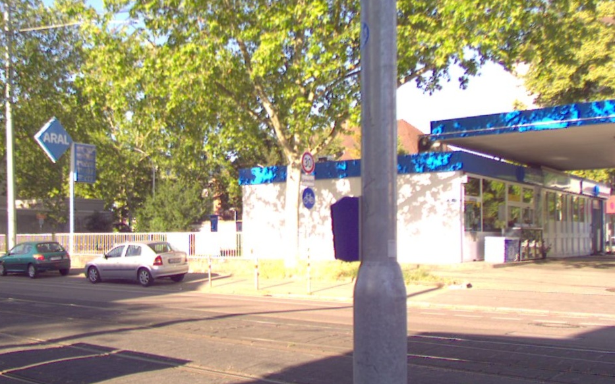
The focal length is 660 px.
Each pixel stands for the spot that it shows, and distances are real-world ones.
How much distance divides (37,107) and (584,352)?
35.3 metres

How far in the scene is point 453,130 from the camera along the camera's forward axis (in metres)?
23.9

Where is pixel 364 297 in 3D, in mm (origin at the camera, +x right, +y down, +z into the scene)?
(1400, 2603, 16943)

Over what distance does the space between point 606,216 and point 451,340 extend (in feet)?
130

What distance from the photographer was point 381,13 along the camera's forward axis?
2.02 m

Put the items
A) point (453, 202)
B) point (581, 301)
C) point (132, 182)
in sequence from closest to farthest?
point (581, 301) < point (453, 202) < point (132, 182)

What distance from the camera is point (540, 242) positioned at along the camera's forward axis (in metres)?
28.4

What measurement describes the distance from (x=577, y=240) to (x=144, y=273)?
86.8 feet

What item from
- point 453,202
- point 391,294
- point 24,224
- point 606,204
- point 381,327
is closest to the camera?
point 381,327

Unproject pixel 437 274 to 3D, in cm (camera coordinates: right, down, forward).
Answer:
(406, 258, 2185)

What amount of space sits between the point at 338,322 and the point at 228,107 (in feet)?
47.8

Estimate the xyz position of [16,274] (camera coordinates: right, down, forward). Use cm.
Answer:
(-1175, 325, 2508)

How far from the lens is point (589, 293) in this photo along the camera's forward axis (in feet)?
56.0

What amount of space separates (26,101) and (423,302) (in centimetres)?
2274

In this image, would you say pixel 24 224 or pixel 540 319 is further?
pixel 24 224

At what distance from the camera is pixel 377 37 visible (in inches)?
76.7

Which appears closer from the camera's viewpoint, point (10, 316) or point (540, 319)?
point (10, 316)

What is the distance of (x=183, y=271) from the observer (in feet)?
69.7

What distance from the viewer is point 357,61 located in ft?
6.44

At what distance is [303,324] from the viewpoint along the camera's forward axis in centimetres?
1020

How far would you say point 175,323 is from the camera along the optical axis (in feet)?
32.2

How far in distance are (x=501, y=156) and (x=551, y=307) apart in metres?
16.2

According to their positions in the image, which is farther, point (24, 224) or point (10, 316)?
point (24, 224)
